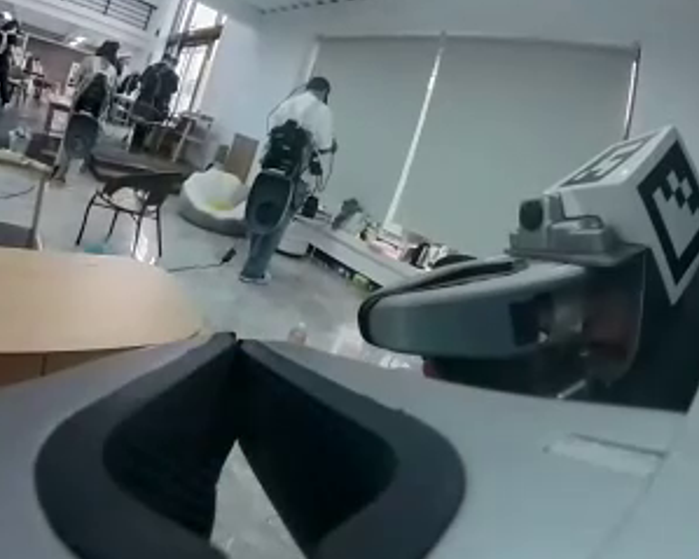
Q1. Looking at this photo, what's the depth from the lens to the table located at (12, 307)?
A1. Estimated at 63 centimeters.

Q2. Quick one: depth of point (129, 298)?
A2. The depth is 94 centimeters.

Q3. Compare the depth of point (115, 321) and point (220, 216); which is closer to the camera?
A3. It's point (115, 321).

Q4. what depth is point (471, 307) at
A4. 17 centimeters from the camera.

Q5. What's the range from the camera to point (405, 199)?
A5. It's 350 centimeters away.

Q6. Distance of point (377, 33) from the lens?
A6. Estimated at 329 centimeters.

